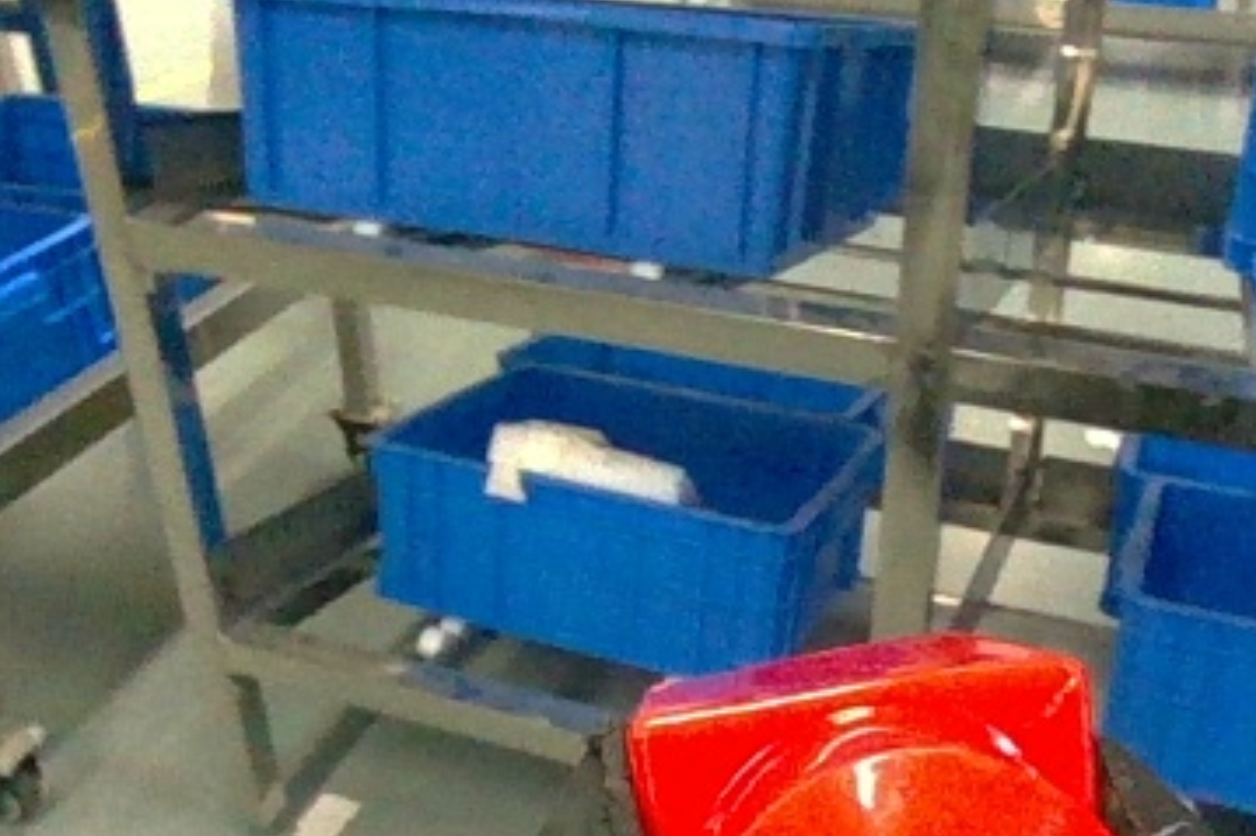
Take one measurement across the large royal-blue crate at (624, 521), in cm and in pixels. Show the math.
Actual size ≈ 45.7 cm
Edges: (375, 474), (850, 564)
Apparent size = √((850 - 375)² + (564 - 474)²) = 483 px
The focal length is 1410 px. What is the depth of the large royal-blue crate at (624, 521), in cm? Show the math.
Distance = focal length × actual size / apparent size = 1410 × 45.7 / 483 = 133.4 cm
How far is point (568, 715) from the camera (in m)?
1.241
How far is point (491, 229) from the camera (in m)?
1.057
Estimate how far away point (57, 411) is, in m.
1.450
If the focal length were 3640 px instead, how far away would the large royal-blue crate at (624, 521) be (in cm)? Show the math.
Distance = focal length × actual size / apparent size = 3640 × 45.7 / 483 = 344.4 cm
